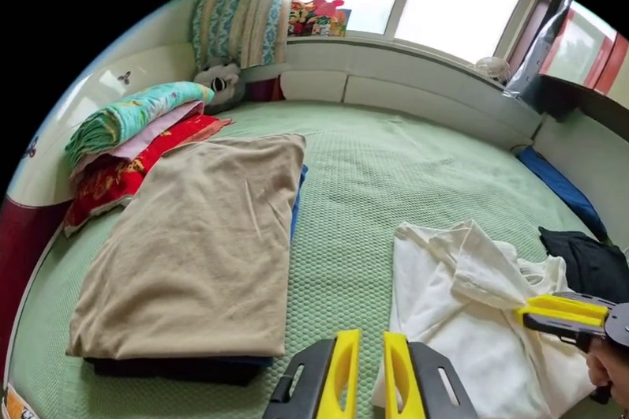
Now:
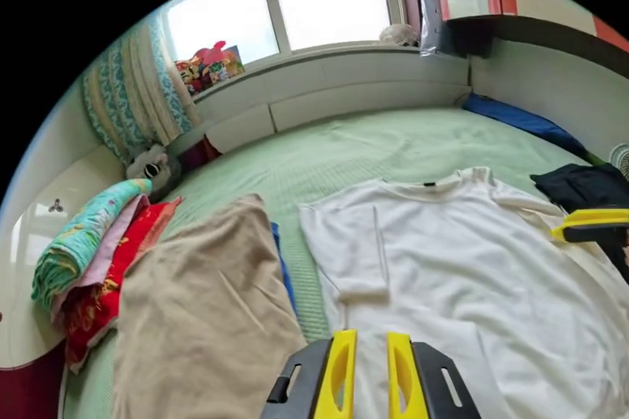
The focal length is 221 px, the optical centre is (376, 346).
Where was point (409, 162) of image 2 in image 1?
[441, 173]
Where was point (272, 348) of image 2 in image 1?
[260, 251]
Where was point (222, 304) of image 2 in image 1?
[235, 205]
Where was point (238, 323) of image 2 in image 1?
[242, 223]
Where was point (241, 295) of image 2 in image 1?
[254, 205]
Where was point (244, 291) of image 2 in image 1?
[258, 203]
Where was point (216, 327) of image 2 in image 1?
[222, 219]
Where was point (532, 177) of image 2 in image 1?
[540, 228]
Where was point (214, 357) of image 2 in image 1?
[209, 240]
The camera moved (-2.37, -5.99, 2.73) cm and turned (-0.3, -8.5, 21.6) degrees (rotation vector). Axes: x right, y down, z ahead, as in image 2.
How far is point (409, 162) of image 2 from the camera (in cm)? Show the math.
Same point in image 1: (441, 173)
Lens distortion: too large to triangulate
Depth by eye ≈ 44.5 cm
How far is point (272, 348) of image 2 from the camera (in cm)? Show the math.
Same point in image 1: (260, 251)
Lens distortion: too large to triangulate
Depth by eye ≈ 20.7 cm
